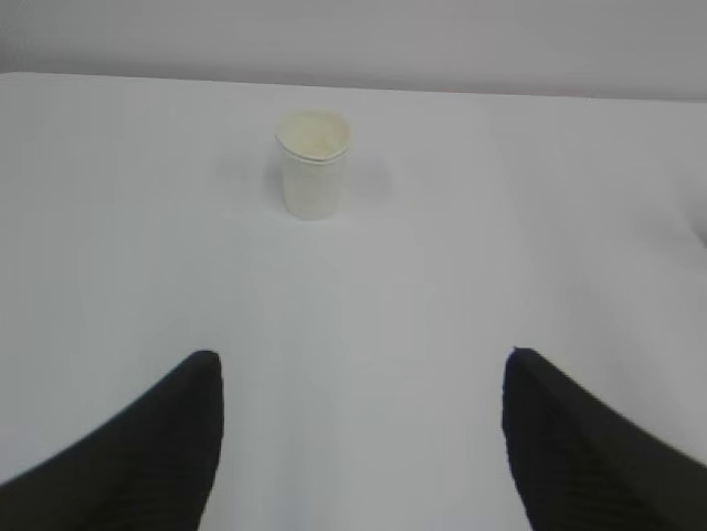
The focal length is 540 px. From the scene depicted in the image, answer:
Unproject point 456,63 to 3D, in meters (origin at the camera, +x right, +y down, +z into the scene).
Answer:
(0.135, -0.241, 0.715)

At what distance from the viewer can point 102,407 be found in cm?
38.7

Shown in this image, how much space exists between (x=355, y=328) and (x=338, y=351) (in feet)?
0.09

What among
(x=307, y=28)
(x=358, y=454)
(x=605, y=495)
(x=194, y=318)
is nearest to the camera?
(x=605, y=495)

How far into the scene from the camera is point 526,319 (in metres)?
0.47

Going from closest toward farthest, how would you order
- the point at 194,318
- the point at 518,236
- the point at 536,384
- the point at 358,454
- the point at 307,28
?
the point at 536,384, the point at 358,454, the point at 194,318, the point at 518,236, the point at 307,28

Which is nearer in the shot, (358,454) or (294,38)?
(358,454)

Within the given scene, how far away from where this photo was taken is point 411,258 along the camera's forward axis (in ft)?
1.67

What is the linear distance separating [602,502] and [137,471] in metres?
0.07

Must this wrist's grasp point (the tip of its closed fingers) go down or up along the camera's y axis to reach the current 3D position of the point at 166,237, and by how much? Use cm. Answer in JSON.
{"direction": "up", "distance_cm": 4.1}

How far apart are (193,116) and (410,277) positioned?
12.64 inches

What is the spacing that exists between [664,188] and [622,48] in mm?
217

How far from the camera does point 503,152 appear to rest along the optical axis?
2.070 ft

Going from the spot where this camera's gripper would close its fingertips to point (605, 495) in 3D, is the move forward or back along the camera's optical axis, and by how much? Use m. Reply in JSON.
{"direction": "back", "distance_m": 0.046}

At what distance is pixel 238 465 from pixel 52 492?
0.32 m

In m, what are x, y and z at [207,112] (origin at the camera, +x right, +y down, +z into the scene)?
(-0.170, -0.156, 0.631)

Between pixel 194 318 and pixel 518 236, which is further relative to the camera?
pixel 518 236

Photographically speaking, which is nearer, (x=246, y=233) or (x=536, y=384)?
(x=536, y=384)

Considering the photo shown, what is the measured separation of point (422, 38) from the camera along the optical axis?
0.68m

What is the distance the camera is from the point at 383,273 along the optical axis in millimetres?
494

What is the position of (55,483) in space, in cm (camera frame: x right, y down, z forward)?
(-3.9, 3.1, 7.1)

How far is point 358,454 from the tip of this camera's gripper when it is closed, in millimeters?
283

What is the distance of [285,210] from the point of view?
53.7cm

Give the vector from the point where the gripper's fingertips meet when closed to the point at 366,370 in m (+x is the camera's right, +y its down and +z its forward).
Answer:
(0.008, 0.064, 0.306)

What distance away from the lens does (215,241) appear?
50.1 cm

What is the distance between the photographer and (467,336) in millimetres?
455

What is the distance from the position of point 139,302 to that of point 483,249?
0.31m
